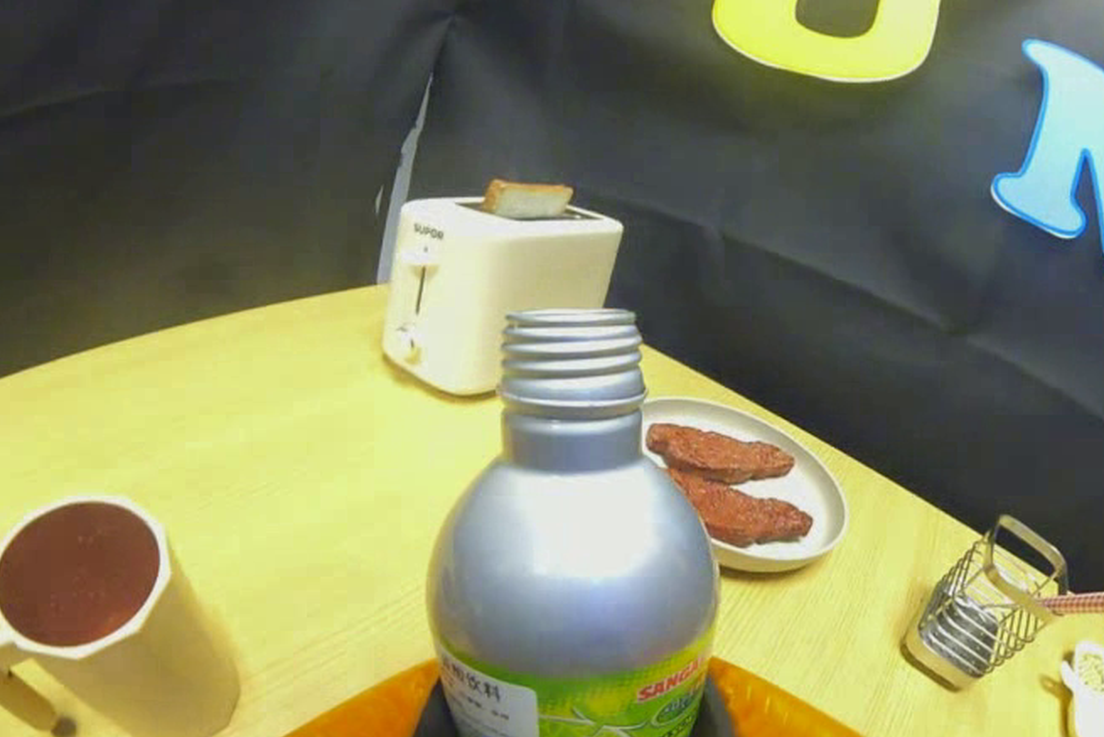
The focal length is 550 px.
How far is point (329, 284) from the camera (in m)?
0.985
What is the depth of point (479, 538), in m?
0.099
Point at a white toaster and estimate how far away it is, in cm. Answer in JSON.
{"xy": [479, 285], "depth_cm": 40.9}
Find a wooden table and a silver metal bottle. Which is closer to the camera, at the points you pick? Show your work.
Wooden table: pixel (275, 412), depth ≈ 41.3 cm
Silver metal bottle: pixel (572, 582), depth ≈ 9.2 cm
Depths: 9.2 < 41.3
Answer: silver metal bottle
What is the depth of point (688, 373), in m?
0.589
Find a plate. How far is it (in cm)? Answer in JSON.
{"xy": [808, 489], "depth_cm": 41.3}
